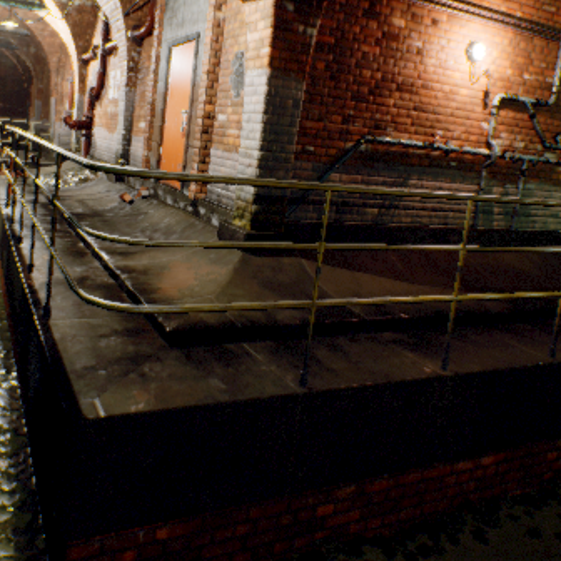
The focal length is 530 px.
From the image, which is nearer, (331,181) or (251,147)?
(251,147)

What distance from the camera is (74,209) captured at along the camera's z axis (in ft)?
26.7

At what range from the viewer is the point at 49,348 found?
3559 millimetres

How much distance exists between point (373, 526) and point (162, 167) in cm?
569

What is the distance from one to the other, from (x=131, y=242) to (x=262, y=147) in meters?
2.80

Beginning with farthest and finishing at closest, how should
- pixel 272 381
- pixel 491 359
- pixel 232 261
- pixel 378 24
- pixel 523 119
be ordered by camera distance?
pixel 523 119 → pixel 378 24 → pixel 232 261 → pixel 491 359 → pixel 272 381

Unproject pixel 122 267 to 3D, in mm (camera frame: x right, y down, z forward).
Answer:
(-1616, -155, 5298)

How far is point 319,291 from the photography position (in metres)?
5.31

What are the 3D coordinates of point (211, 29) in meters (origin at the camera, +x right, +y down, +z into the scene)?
(-0.87, -3.16, 6.22)

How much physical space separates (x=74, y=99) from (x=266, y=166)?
12.1 metres

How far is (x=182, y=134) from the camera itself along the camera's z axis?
733 cm

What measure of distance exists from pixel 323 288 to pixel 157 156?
4.10 meters

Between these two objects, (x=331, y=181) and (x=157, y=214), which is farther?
(x=157, y=214)

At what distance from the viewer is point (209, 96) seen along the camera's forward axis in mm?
6444

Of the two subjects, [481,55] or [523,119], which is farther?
[523,119]

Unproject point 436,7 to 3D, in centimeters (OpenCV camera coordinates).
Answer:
(181, -323, 610)

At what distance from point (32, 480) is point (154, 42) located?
6665mm

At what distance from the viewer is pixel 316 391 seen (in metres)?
3.63

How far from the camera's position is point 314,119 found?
5.72 metres

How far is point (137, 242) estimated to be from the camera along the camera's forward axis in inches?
111

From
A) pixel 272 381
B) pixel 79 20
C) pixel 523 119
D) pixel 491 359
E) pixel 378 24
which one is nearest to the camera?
pixel 272 381

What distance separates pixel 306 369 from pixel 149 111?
6.19 metres

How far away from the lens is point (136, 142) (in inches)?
373
